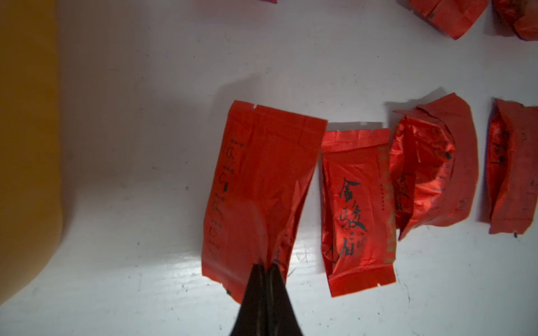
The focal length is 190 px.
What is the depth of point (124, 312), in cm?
11.7
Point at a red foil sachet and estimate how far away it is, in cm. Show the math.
Location: (357, 212)
Endpoints: (353, 130), (361, 289)
Size in the image = √((361 − 353)² + (289 − 130)²) = 159 px
Real size ≈ 10.5 cm
Distance = focal length × real size ÷ size in the image = 190 × 10.5 ÷ 159 = 12.5 cm
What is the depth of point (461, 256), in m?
0.16
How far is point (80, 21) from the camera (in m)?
0.10
